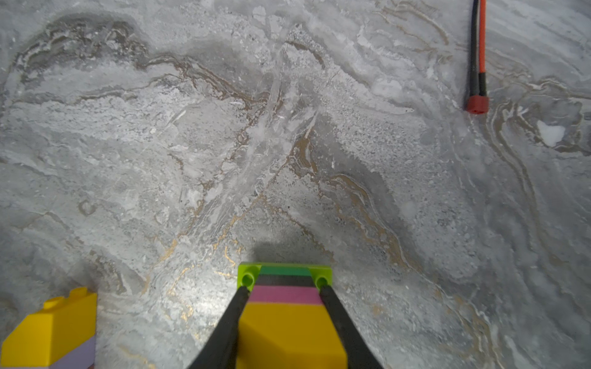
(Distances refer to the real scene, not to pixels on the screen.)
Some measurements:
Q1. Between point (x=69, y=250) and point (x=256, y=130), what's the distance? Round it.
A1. about 17 centimetres

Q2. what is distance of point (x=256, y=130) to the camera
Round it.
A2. about 17 centimetres

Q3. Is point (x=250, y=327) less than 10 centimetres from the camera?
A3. yes

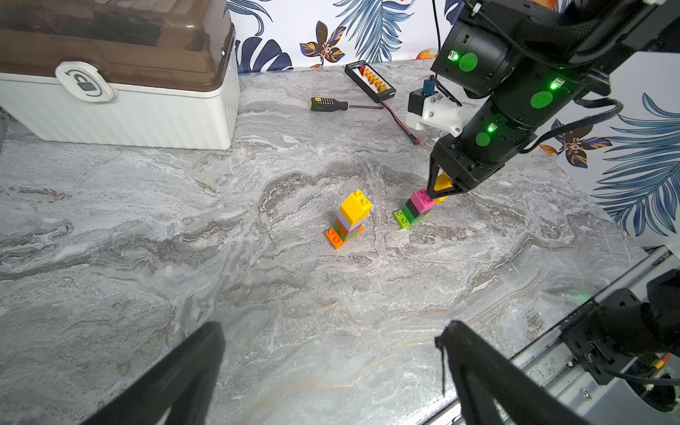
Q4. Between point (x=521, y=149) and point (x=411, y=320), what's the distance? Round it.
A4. about 26 centimetres

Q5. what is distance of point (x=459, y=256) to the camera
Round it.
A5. about 43 centimetres

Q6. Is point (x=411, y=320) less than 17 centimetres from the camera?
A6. no

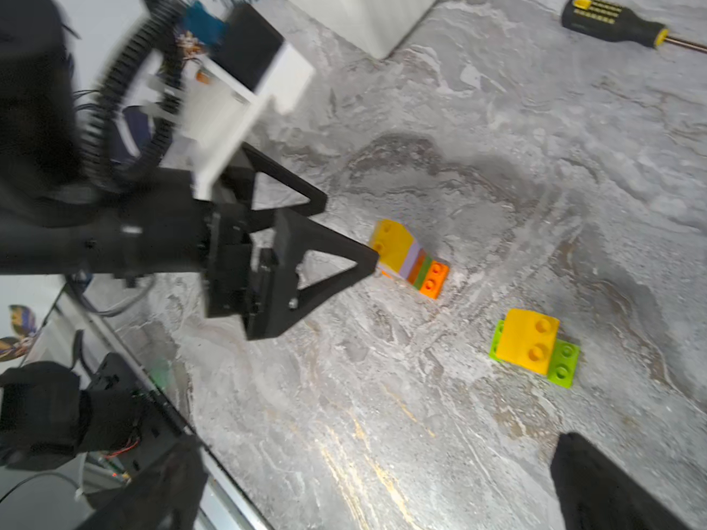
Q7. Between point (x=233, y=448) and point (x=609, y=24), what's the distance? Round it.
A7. about 55 centimetres

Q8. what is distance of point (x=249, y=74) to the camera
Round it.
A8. about 20 centimetres

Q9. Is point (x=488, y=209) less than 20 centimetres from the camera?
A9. no

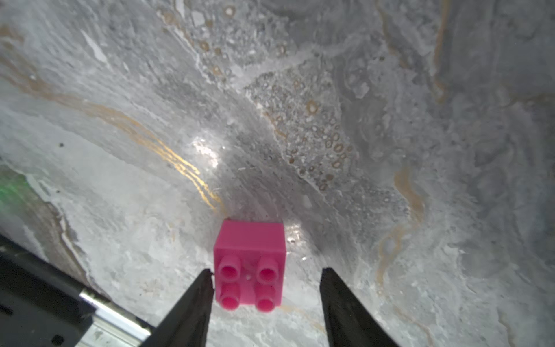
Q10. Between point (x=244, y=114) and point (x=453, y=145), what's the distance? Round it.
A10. about 9 centimetres

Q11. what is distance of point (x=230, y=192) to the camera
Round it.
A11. about 10 centimetres

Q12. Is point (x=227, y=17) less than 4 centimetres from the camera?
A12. no

